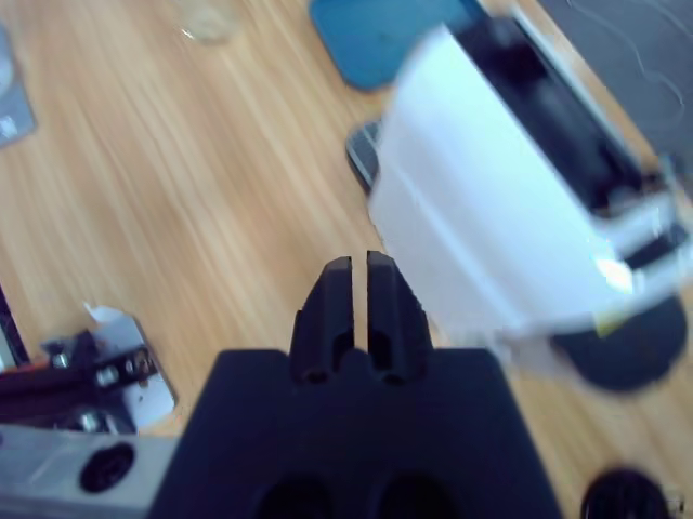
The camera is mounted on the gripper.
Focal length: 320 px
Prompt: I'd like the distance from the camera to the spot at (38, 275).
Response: It's about 33.1 cm away.

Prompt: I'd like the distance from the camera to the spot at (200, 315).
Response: It's about 34.1 cm away.

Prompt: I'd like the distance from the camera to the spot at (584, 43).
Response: It's about 150.0 cm away.

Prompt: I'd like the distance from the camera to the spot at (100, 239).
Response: It's about 34.6 cm away.

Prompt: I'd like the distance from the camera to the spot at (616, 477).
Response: It's about 34.3 cm away.

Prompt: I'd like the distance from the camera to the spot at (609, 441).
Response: It's about 35.9 cm away.

